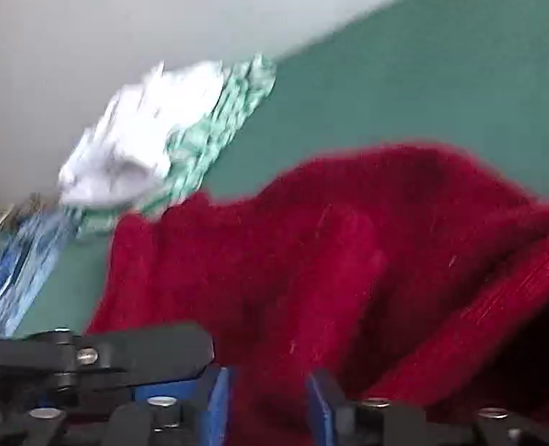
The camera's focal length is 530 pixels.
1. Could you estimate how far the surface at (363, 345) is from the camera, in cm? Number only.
21.1
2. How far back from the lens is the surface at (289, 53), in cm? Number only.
57.8
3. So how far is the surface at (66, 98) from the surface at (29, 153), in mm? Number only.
209
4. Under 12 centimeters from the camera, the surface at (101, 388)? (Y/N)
N
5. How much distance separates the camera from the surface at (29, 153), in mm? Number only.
922
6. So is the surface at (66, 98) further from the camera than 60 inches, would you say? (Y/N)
N
